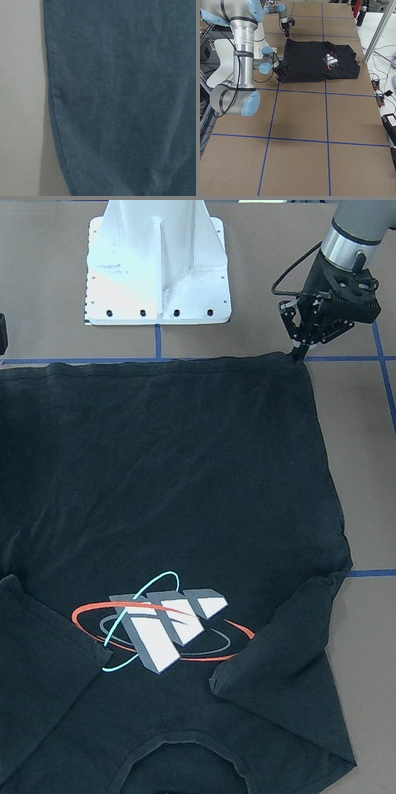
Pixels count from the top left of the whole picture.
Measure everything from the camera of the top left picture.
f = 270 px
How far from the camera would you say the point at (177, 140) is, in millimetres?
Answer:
It's 216 millimetres away.
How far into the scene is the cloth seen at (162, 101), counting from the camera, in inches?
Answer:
I'd estimate 8.6 inches.
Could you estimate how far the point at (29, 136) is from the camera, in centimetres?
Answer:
About 18.9 centimetres.
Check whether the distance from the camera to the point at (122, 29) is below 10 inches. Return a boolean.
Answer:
true
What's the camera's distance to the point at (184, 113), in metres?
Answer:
Close to 0.221 metres.
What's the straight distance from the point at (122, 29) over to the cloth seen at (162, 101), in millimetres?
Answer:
67 millimetres
